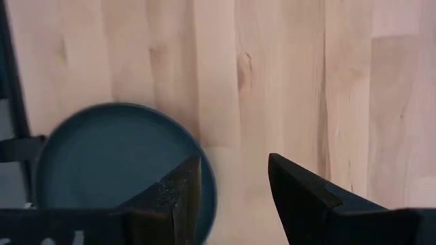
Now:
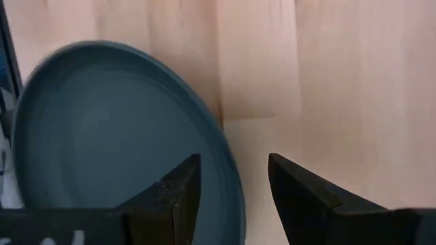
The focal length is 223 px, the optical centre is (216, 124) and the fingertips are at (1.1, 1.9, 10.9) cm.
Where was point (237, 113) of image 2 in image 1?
[209, 141]
